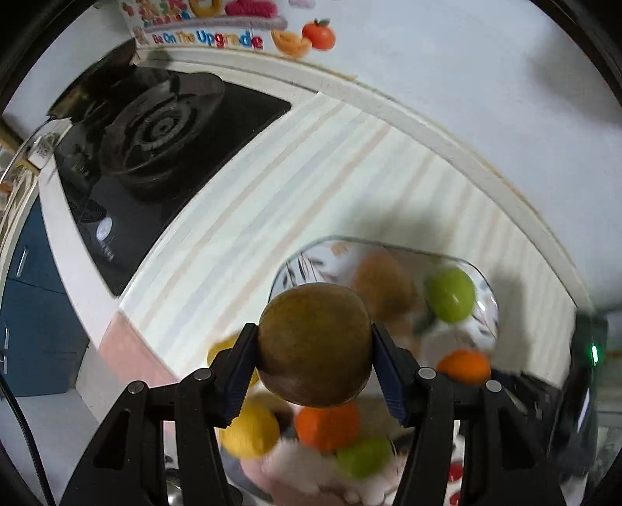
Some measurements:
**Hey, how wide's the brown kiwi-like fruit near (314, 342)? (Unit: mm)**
50 millimetres

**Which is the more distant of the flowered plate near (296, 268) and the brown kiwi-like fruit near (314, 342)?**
the flowered plate

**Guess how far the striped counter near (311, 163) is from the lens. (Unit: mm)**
304 millimetres

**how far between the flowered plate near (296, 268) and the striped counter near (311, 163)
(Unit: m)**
0.154 metres

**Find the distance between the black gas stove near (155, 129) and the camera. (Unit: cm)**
29.9 centimetres

